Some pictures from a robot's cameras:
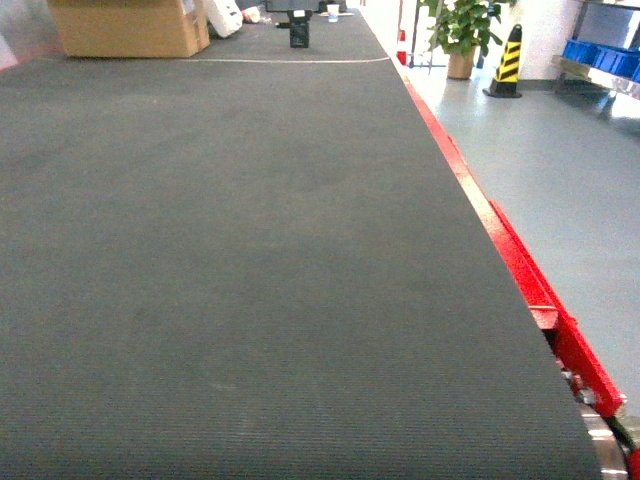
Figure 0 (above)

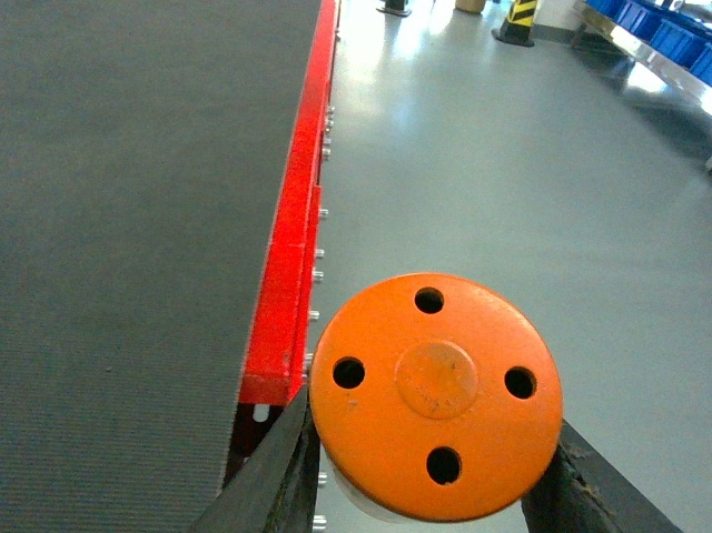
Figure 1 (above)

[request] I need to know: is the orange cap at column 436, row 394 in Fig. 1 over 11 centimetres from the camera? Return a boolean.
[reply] False
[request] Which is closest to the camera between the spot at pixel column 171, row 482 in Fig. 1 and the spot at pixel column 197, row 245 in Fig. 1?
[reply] The spot at pixel column 171, row 482 in Fig. 1
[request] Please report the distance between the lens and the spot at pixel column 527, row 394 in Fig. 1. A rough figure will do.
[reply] 7 centimetres
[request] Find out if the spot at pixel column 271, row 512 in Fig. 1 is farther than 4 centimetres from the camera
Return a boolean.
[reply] True
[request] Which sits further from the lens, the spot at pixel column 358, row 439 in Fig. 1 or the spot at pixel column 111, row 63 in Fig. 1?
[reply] The spot at pixel column 111, row 63 in Fig. 1
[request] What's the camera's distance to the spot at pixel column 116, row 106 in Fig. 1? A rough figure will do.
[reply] 51 centimetres
